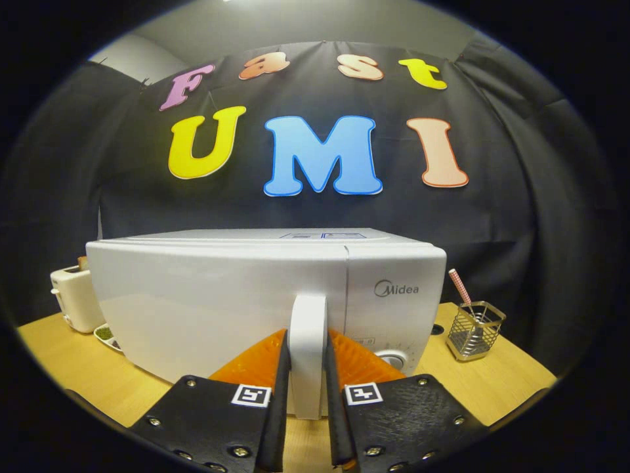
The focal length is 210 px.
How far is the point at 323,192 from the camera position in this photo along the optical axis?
0.58 meters

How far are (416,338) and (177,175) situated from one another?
821mm

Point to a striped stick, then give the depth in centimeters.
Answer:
[459, 286], 31.4 centimeters

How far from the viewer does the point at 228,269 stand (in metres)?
0.14

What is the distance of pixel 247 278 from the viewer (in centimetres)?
14.0

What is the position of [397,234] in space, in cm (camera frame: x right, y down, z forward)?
(22.7, -0.7, 56.3)

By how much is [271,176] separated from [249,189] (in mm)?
80

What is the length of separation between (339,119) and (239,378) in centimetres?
71.6

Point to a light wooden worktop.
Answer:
(79, 368)

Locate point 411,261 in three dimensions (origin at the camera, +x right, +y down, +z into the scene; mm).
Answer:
(63, 18, 129)

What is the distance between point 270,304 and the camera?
5.48 inches

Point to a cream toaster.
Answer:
[72, 295]

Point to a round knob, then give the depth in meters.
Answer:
(394, 359), 0.132 meters

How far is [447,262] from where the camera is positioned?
53.1 cm

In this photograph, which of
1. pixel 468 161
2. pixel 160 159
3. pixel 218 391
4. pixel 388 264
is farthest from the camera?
pixel 160 159

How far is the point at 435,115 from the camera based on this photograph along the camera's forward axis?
0.55 m

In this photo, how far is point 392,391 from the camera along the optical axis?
58 mm

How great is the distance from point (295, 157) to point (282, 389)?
0.62 meters

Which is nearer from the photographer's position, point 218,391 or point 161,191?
point 218,391

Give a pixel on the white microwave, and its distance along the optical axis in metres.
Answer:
(250,295), 0.141 metres

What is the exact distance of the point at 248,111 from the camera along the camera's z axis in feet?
1.98

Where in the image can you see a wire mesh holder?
[476, 330]

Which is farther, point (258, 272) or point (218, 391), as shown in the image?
point (258, 272)
